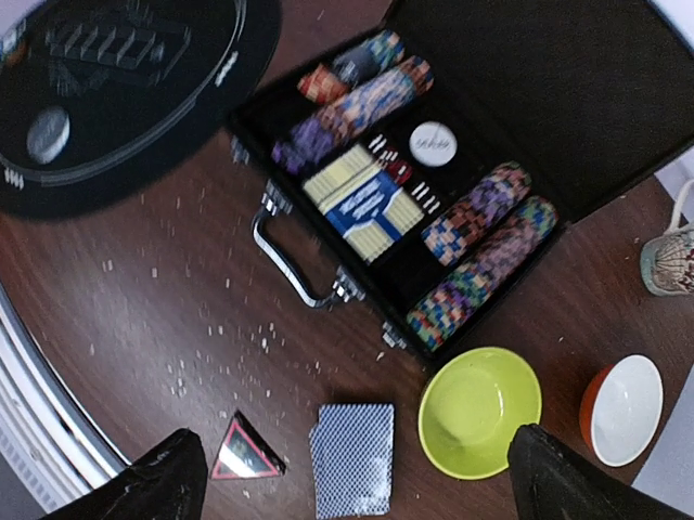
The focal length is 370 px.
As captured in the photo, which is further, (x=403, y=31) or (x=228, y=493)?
(x=403, y=31)

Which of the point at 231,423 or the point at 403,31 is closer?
the point at 231,423

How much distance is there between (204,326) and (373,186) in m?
0.192

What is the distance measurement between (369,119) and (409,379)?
0.237 meters

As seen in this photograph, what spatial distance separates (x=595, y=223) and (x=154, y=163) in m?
0.492

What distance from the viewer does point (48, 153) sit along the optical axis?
306mm

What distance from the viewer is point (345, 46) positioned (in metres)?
0.337

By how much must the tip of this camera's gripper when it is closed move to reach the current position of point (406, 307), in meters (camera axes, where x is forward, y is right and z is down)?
(0.211, 0.043, -0.013)

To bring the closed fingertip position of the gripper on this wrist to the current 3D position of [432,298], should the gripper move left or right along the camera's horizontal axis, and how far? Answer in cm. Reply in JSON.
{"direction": "right", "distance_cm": 6.3}

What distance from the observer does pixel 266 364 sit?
0.995 feet

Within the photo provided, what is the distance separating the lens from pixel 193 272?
310 millimetres

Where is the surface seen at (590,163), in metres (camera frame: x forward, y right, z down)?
(0.291, 0.225, -0.089)

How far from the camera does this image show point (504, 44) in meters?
0.285

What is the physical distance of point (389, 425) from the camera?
0.281m

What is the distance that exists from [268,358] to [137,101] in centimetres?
30.6

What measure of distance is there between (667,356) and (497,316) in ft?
0.962

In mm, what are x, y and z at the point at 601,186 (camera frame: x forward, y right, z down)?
(295, 239, -67)

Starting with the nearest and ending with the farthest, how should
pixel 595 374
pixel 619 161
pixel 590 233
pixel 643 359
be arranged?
1. pixel 619 161
2. pixel 643 359
3. pixel 595 374
4. pixel 590 233

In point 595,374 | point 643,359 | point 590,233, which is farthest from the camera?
point 590,233

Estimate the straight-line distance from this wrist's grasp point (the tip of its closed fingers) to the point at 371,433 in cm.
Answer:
20.9

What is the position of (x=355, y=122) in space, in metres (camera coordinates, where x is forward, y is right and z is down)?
(0.312, 0.003, -0.118)

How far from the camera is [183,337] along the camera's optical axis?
298 millimetres

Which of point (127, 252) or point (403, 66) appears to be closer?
point (127, 252)

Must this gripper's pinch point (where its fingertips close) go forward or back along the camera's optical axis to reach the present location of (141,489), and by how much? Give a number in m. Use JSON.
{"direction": "back", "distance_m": 0.031}

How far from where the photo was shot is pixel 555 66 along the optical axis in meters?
0.264

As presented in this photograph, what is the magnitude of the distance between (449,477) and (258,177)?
339mm

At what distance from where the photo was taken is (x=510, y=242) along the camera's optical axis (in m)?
0.303
